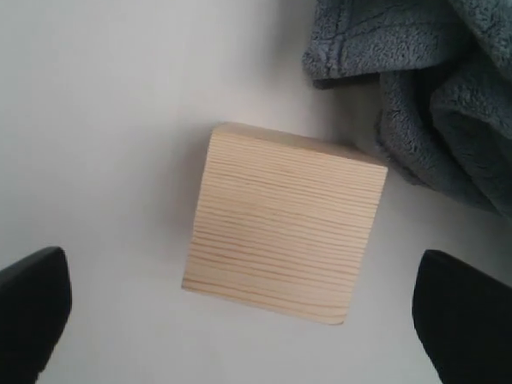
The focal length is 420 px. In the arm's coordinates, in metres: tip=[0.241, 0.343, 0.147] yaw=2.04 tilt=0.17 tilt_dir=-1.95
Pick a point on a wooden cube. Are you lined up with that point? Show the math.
Wooden cube: at (285, 221)
Where the gripper would land: (255, 221)
Error right in the image ≈ 0.013 m
Error up in the image ≈ 0.001 m
Image right, in the arm's axes = (cos(yaw), sin(yaw)) = (cos(2.04), sin(2.04)) = (-0.452, 0.892)
Image up, in the arm's axes = (-sin(yaw), cos(yaw)) = (-0.892, -0.452)
Move = error right * image right + error up * image up = 0.013 * (-0.452, 0.892) + 0.001 * (-0.892, -0.452) = (-0.007, 0.011) m
Target = tip + move = (0.241, 0.343) + (-0.007, 0.011) = (0.234, 0.354) m
Distance to move = sqrt((-0.007)^2 + 0.011^2) = 0.013 m
Lined up (within 0.02 m)? 0.013 < 0.02, so yes
